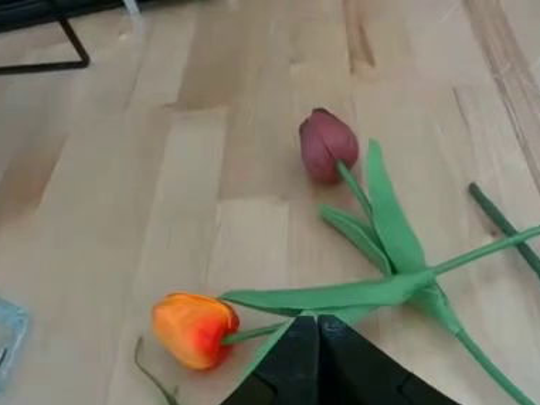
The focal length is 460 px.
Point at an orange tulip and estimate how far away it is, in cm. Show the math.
Location: (196, 329)
Edges: (152, 319), (223, 339)
Apparent size = sqrt((223 - 152)^2 + (339 - 319)^2) = 74 px
Actual size: about 3.7 cm
Distance = focal length * actual size / apparent size = 460 * 3.7 / 74 = 23.0 cm
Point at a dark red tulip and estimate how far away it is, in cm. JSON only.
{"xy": [329, 142], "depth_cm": 26.6}
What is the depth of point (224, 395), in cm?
22.7
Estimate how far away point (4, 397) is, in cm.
25.2
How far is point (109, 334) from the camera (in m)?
0.261
